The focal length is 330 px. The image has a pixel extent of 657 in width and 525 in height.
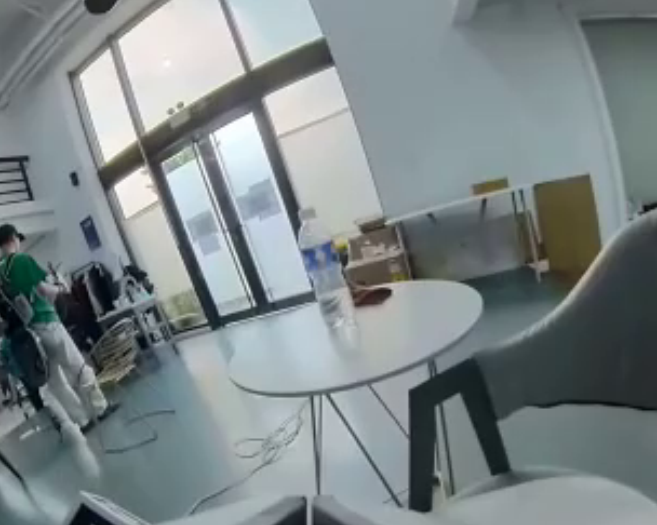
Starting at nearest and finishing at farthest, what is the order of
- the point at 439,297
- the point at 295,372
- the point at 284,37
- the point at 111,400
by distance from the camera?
the point at 295,372 → the point at 439,297 → the point at 111,400 → the point at 284,37

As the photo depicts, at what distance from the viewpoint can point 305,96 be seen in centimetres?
349.5

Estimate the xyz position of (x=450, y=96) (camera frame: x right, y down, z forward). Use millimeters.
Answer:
(1140, -1594, 2963)

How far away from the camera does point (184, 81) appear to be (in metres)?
3.688

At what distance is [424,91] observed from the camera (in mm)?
3002

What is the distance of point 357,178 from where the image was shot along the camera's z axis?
353.0 centimetres

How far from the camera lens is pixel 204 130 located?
12.252 feet

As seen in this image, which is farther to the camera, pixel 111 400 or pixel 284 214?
pixel 284 214

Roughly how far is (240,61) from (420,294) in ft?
12.812

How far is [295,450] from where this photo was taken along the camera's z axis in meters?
1.288

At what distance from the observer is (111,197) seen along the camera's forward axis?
415.2 cm

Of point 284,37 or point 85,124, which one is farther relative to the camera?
point 85,124

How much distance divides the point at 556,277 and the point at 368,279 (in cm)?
168.4

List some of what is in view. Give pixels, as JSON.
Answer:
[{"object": "water bottle", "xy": [325, 273]}]

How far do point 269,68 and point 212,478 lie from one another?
152.44 inches

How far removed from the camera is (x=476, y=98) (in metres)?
2.918

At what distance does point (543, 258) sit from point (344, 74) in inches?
102.46

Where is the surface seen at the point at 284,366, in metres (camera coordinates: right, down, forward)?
(-0.070, 0.164, 0.497)
